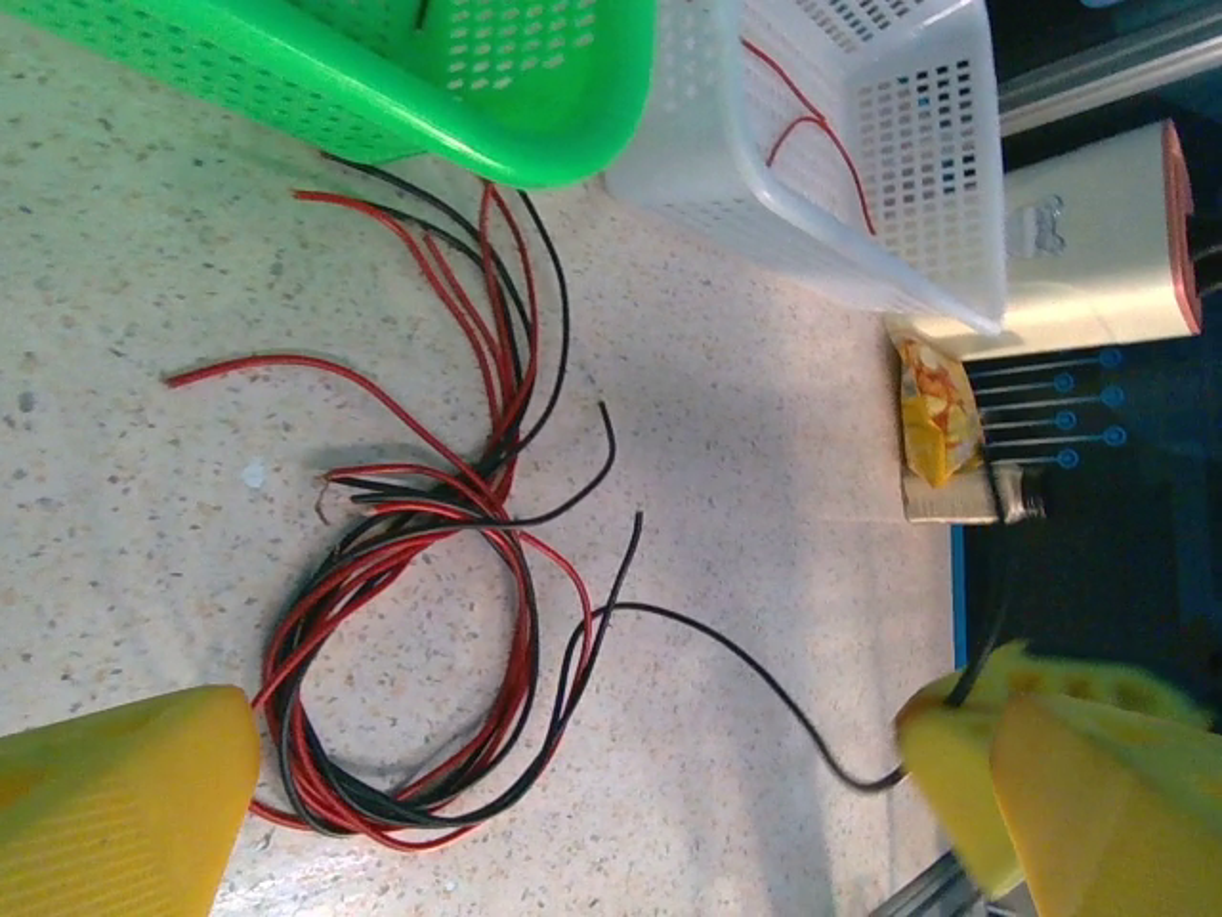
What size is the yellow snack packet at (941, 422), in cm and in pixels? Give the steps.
True size ≈ 11.1 cm
Edges: (933, 346), (947, 479)
Size in pixels = √((947 - 933)² + (479 - 346)²) = 134 px
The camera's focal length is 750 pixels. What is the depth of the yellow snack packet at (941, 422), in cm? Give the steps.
Distance = focal length × true size / size in pixels = 750 × 11.1 / 134 = 62.1 cm
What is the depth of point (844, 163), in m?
0.56
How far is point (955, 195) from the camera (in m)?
0.53
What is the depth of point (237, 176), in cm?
24.6
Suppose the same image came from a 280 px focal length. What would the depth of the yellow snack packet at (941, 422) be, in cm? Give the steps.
Distance = focal length × true size / size in pixels = 280 × 11.1 / 134 = 23.2 cm
